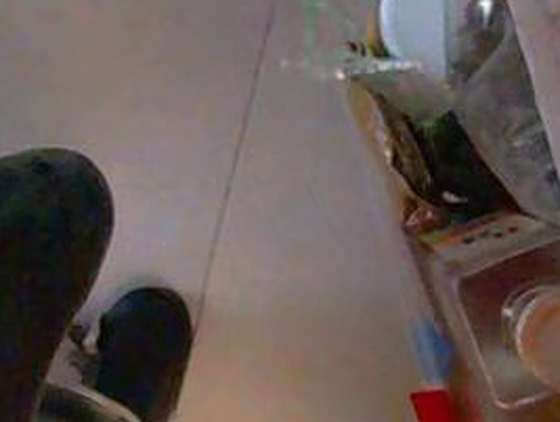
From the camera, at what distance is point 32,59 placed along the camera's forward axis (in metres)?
0.65

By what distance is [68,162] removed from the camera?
0.10 m

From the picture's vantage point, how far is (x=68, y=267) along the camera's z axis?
9.3cm

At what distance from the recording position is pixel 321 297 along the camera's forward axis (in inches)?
25.87

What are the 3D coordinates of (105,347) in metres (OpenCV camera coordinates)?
(-0.125, 0.097, 0.635)

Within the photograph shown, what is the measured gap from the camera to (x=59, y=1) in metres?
0.65

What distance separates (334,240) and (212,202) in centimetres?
9.7

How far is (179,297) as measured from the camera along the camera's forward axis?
2.164 ft

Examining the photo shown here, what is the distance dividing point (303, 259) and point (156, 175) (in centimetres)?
12.9

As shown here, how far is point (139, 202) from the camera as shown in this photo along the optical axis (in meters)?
0.65

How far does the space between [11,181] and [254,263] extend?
571mm

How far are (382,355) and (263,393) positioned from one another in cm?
9.4

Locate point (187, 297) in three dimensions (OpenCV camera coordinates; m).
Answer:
(-0.069, 0.063, 0.658)

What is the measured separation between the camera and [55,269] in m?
0.09

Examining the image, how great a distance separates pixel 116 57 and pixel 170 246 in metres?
0.15

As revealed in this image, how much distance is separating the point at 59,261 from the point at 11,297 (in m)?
0.01

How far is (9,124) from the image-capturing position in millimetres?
647

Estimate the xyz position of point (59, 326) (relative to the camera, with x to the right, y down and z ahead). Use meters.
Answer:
(-0.023, 0.012, 0.093)
